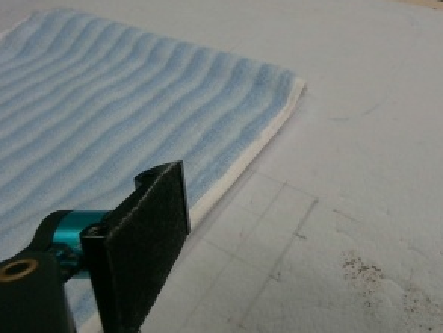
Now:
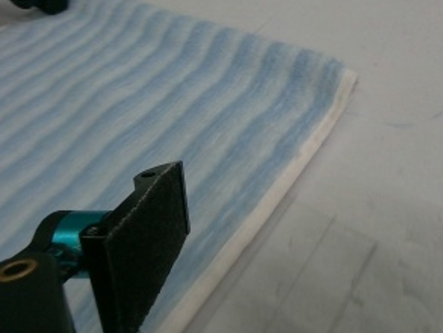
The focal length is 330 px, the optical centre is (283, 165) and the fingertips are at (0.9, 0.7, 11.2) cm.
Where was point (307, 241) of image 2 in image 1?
[265, 200]
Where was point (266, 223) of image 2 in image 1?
[234, 185]
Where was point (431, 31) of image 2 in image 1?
[366, 53]
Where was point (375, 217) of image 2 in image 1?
[317, 181]
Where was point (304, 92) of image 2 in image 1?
[265, 94]
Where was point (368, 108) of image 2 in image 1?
[314, 107]
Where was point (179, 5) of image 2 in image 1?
[164, 30]
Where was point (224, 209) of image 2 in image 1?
[199, 175]
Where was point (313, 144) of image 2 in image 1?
[271, 130]
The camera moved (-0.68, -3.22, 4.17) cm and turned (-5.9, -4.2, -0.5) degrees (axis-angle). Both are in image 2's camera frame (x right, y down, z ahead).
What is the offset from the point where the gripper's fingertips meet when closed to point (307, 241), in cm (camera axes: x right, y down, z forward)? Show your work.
Match in image 1: (265, 200)
Lens distortion: small
Without the rotation = (265, 200) rotated by (5.9, 4.2, 0.5) degrees = (289, 166)
Shift in y = 166 - 241 = -75 px
Pixels from centre = 166 - 165 = 1 px
Depth = (focal length * move down - pixels from centre * move ahead) / shift = (330 * (-3.22) - 1 * 4.17) / (-75) = (-1062.6 - 4.17) / (-75) = -1066.77 / (-75) = 14.2 cm
Right of the camera = (x - centre x) * depth / focal length = (307 - 283) * 14.2 / 330 = 1.0 cm
Down from the camera = (y - centre y) * depth / focal length = (241 - 165) * 14.2 / 330 = 3.3 cm
From the fingertips = (right, down, depth) - fingertips = (1.0, 3.3, 14.2) - (0.9, 0.7, 11.2) = (0.1, 2.6, 3.0) cm
Between the fingers? no
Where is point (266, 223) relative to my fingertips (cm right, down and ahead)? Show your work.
Match in image 1: (234, 185)
Lens distortion: small
Without the rotation = (234, 185) rotated by (5.9, 4.2, 0.5) degrees = (259, 151)
Shift in y = 151 - 223 = -72 px
Pixels from centre = 151 - 165 = -14 px
Depth = (focal length * move down - pixels from centre * move ahead) / shift = (330 * (-3.22) - (-14) * 4.17) / (-72) = (-1062.6 - (-58.38)) / (-72) = -1004.22 / (-72) = 13.9 cm
Right of the camera = (x - centre x) * depth / focal length = (266 - 283) * 13.9 / 330 = -0.7 cm
Down from the camera = (y - centre y) * depth / focal length = (223 - 165) * 13.9 / 330 = 2.4 cm
From the fingertips = (right, down, depth) - fingertips = (-0.7, 2.4, 13.9) - (0.9, 0.7, 11.2) = (-1.6, 1.7, 2.7) cm
Between the fingers? no
